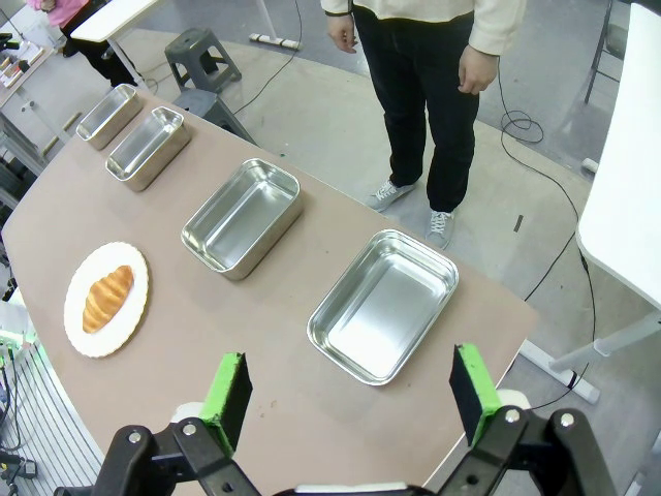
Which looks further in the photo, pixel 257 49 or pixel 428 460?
pixel 257 49

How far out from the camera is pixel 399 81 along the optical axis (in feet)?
3.313

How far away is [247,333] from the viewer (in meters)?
0.525

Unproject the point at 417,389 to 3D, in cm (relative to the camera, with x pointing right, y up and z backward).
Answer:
(11.1, -17.1, -44.8)

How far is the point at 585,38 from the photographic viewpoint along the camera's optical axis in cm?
189.2

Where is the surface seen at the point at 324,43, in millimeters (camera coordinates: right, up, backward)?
(-43, 1441, -2259)

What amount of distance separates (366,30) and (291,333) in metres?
0.776

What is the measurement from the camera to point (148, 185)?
699 millimetres

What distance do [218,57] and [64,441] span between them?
2373mm

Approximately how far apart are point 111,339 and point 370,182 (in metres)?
1.371

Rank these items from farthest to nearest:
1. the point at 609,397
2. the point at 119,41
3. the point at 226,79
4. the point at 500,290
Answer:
the point at 119,41
the point at 226,79
the point at 609,397
the point at 500,290

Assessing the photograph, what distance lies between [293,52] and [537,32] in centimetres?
172.8

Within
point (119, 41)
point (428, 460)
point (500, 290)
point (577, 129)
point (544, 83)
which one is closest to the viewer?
point (428, 460)

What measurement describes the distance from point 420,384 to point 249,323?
25.6 cm

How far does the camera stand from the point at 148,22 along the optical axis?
3172mm

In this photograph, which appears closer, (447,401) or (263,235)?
(447,401)

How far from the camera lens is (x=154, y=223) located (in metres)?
0.652

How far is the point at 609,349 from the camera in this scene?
2.429 feet

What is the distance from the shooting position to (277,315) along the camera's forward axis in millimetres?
528

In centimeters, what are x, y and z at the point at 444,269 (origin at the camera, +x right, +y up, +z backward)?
(14.6, -1.7, -46.5)

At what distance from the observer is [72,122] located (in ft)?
8.214

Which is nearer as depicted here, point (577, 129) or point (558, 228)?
point (558, 228)

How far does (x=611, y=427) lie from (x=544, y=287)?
2.096 feet
